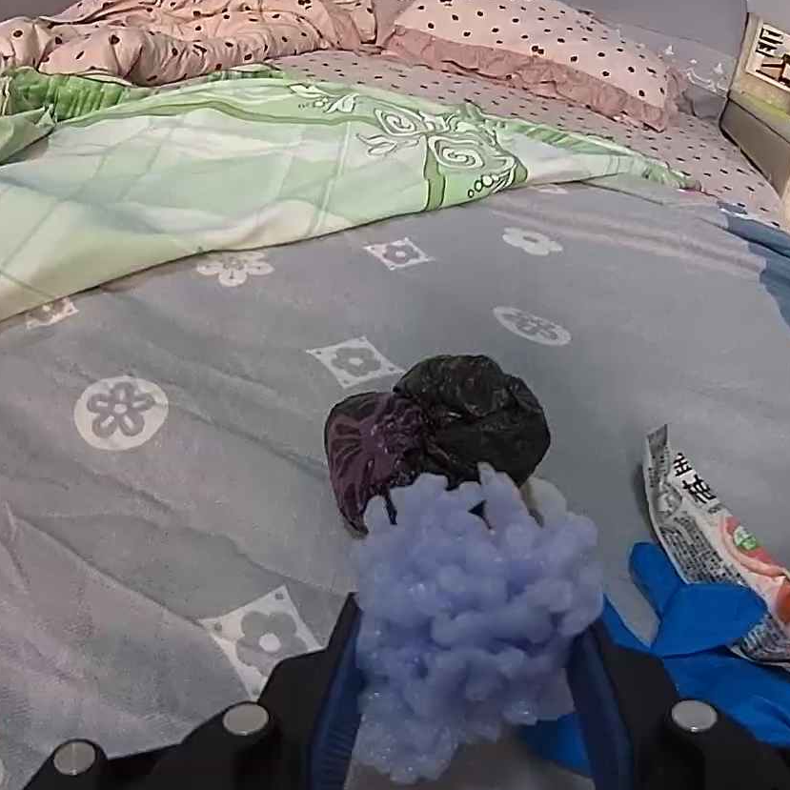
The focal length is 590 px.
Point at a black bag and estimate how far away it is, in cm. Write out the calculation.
Position in the image: (455, 429)
Endpoints: (328, 466), (539, 401)
Size in pixels = √((539 - 328)² + (466 - 401)²) = 221 px
Actual size ≈ 7.9 cm
Distance = focal length × actual size / size in pixels = 590 × 7.9 / 221 = 21.1 cm
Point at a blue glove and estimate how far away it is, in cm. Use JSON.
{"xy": [713, 654], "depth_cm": 20.1}
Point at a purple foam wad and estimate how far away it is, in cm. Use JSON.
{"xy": [478, 628], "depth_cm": 9.2}
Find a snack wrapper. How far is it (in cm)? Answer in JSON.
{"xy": [705, 530], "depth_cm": 22.9}
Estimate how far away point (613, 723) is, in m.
0.08
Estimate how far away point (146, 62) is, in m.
0.71
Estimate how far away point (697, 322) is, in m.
0.39
